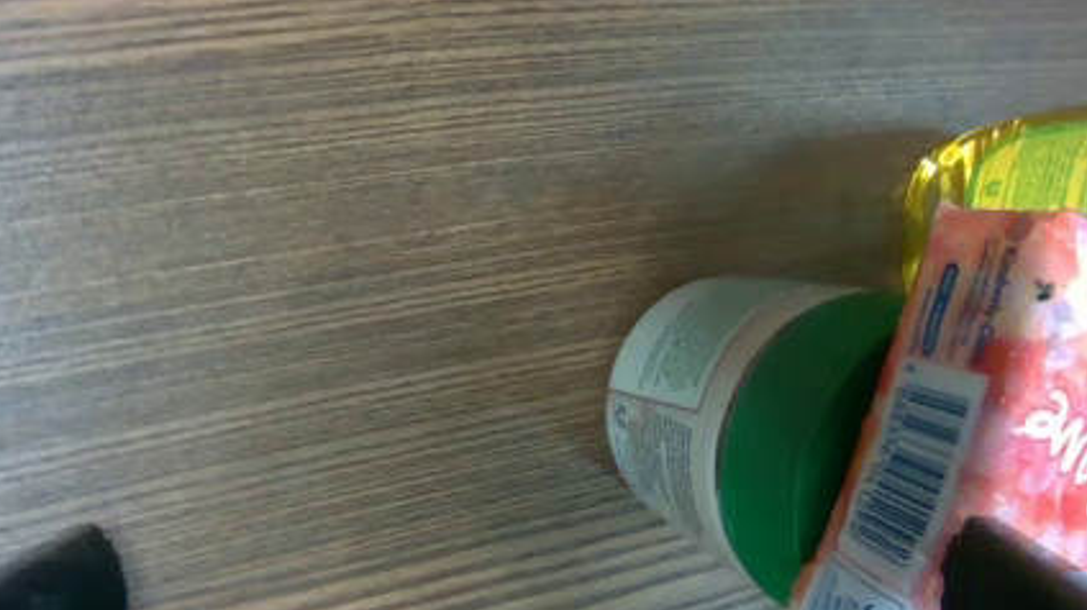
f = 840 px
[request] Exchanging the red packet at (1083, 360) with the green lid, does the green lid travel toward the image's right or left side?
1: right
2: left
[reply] 1
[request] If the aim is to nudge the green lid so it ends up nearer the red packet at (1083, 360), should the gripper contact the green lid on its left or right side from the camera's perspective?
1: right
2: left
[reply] 2
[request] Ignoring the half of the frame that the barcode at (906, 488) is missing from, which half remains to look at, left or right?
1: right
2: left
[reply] 1
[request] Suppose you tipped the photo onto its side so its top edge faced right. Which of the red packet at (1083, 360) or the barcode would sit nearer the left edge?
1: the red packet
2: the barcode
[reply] 2
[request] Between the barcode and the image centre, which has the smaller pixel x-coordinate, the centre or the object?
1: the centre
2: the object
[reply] 1
